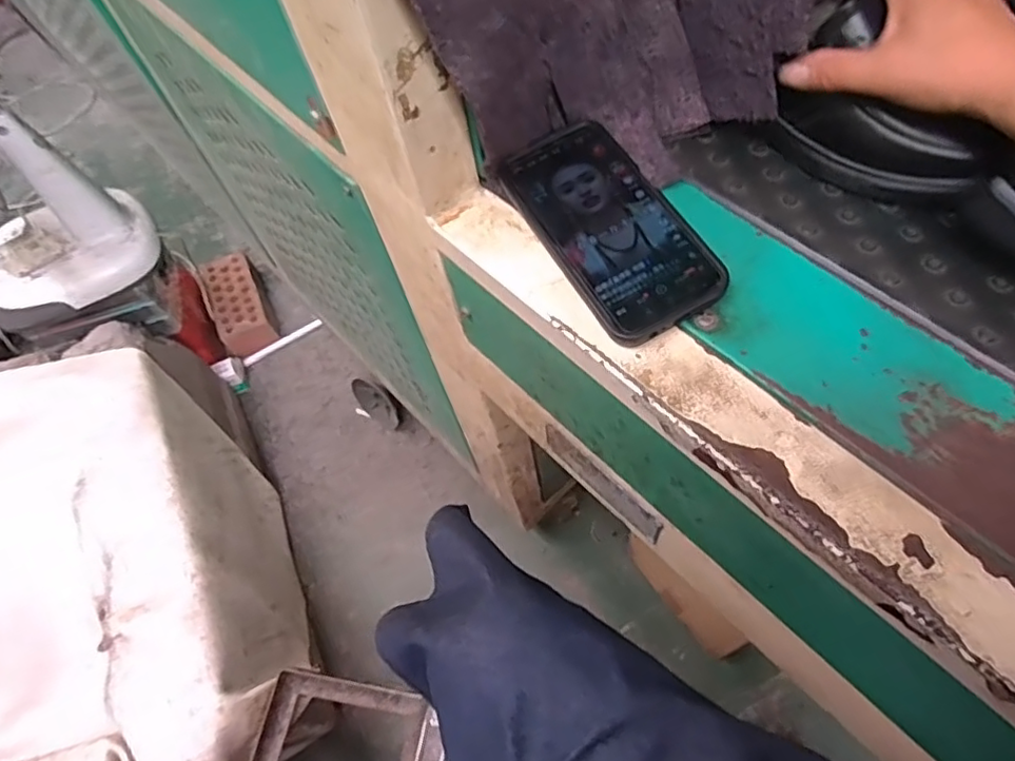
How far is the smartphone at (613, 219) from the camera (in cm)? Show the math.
Edges: (543, 138), (679, 323)
True size parallel to the image plane ≈ 14.8 cm
Size in pixels = √((679 − 543)² + (323 − 138)²) = 230 px
Focal length ≈ 630 px
Depth = focal length × true size ÷ size in pixels = 630 × 14.8 ÷ 230 = 40.5 cm
